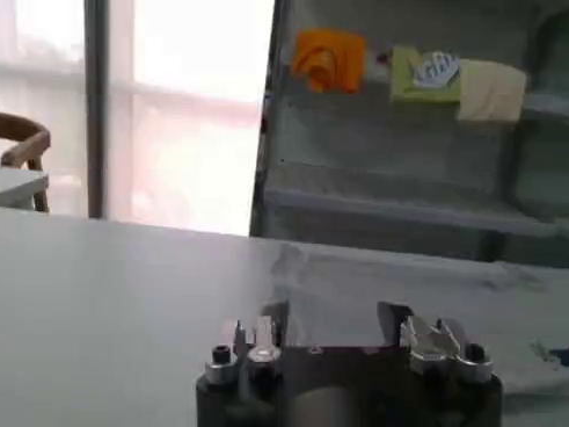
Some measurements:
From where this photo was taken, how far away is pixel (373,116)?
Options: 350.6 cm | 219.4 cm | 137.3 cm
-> 137.3 cm
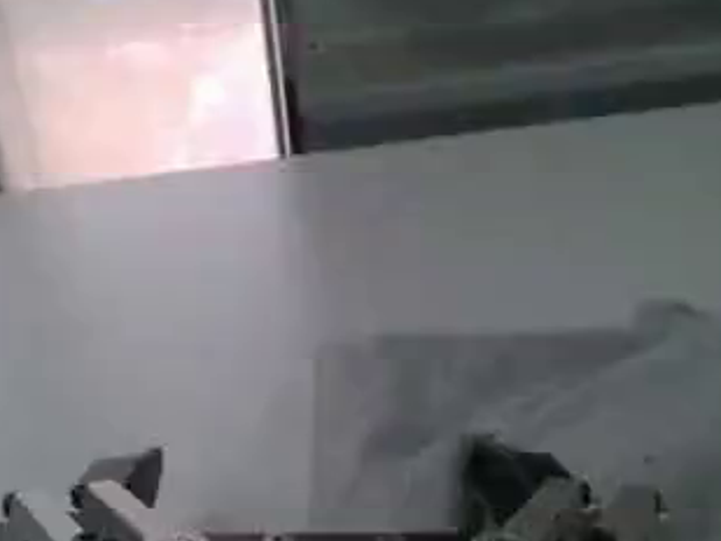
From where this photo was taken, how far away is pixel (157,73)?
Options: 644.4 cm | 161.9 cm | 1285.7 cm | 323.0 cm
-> 161.9 cm
